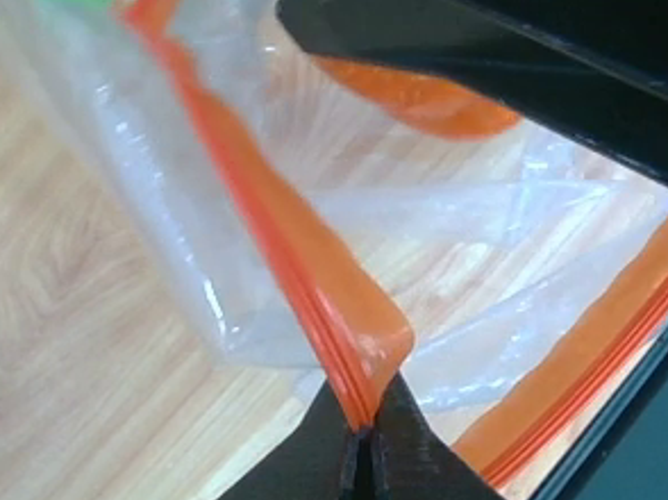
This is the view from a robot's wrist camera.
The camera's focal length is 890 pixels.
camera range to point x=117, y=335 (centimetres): 28.7
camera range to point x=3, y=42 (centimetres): 27.2
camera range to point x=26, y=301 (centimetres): 28.2
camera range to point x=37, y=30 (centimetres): 26.3
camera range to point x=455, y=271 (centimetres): 30.3
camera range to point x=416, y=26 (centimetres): 12.6
